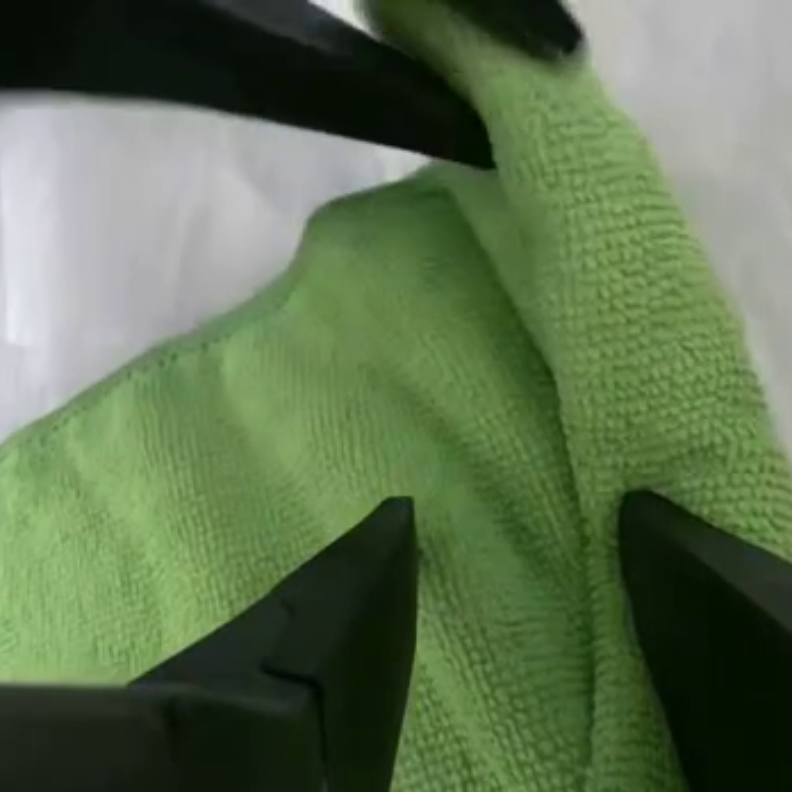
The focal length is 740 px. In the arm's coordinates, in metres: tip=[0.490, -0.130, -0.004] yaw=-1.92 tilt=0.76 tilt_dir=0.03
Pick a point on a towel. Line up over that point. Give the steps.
Towel: at (590, 524)
Spot straight below the gripper: (537, 552)
Error right in the picture ≈ 0.010 m
Error up in the picture ≈ 0.002 m
Picture right, in the arm's axes = (cos(yaw), sin(yaw)) = (cos(-1.92), sin(-1.92)) = (-0.342, -0.940)
Picture up, in the arm's axes = (-sin(yaw), cos(yaw)) = (0.940, -0.342)
Move = error right × picture right + error up × picture up = 0.010 × (-0.342, -0.940) + 0.002 × (0.940, -0.342) = (-0.002, -0.010) m
Goal = tip + move = (0.490, -0.130) + (-0.002, -0.010) = (0.488, -0.140) m
Length of the move = √((-0.002)² + (-0.010)²) = 0.010 m
Lined up before the move (within 0.02 m)? 0.010 < 0.02, so yes
